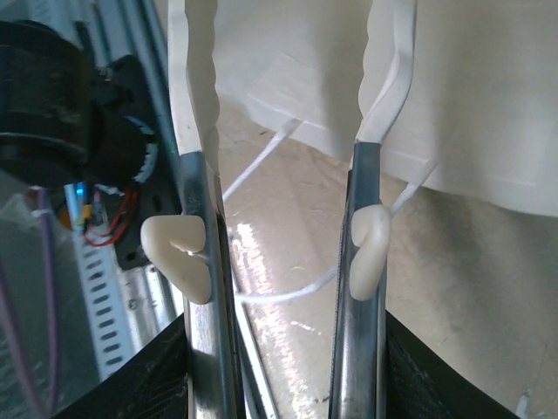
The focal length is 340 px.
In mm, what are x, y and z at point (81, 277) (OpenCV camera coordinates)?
(-184, 65, 316)

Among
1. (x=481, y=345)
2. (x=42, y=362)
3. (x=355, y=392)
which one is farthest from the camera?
(x=42, y=362)

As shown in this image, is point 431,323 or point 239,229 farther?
point 239,229

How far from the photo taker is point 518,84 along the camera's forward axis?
0.233 m

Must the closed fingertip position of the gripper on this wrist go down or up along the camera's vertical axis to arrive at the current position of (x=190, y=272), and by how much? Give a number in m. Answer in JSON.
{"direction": "up", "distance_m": 0.018}

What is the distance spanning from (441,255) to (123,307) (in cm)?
26.3

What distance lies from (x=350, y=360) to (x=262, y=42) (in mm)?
280

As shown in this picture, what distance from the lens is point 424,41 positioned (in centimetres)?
25.5

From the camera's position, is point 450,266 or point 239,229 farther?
point 239,229

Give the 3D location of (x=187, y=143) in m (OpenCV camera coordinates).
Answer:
(-0.024, -0.017, 0.089)

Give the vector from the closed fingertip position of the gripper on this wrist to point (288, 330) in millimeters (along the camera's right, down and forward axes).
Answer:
(5, 60, 161)

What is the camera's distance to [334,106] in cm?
26.6

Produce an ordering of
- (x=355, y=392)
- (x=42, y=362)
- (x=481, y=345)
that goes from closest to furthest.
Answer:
1. (x=355, y=392)
2. (x=481, y=345)
3. (x=42, y=362)

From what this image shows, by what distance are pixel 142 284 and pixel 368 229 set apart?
0.268 meters

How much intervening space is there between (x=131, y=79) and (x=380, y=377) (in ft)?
1.115

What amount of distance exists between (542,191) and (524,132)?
1.63 inches

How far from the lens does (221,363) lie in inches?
2.97

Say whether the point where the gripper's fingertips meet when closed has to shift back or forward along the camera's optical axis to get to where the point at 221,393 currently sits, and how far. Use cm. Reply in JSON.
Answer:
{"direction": "back", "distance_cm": 2.2}

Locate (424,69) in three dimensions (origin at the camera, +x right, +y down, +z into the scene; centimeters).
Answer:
(10.8, -10.2, 25.2)

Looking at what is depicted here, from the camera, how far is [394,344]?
3.04 inches

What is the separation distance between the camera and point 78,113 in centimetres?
20.3

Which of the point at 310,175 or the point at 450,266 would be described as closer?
the point at 450,266

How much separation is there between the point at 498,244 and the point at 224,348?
0.710 feet

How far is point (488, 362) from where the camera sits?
21.7cm

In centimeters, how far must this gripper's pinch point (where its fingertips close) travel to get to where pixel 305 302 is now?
16.6

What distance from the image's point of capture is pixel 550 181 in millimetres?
219

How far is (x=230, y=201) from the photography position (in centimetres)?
28.5
